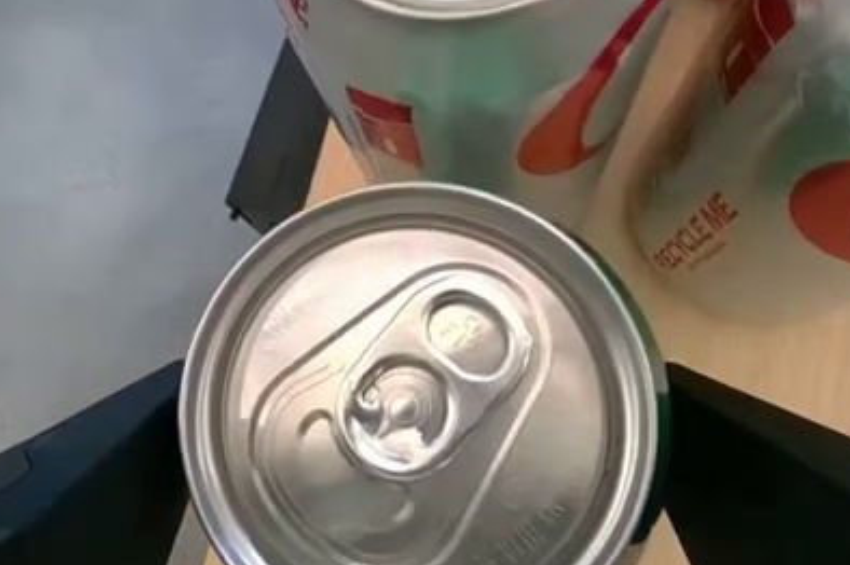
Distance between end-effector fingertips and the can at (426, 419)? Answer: around 3.0 cm
